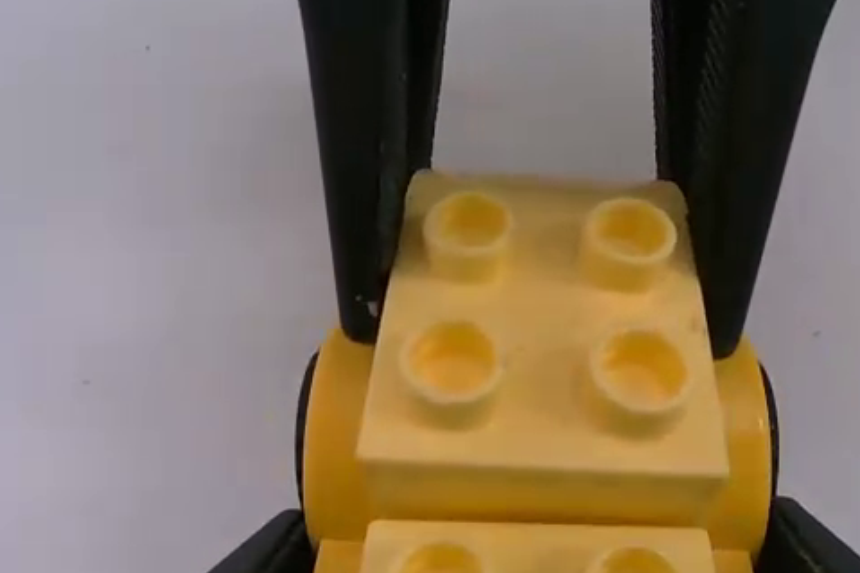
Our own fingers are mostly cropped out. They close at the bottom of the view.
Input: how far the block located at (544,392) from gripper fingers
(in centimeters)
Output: Around 3.5cm.
